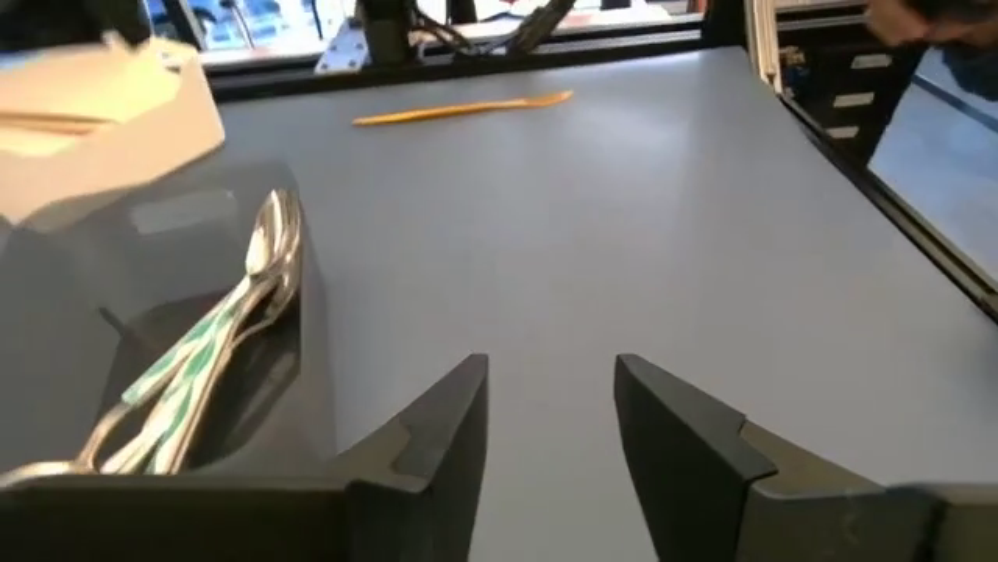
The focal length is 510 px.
how far do the fingers have to go forward to get to the pale green utensil @ (184,347)
Report lengths in centimeters.
=> 12.8 cm
do i go right to grab the pale green utensil @ (184,347)?
=> nope
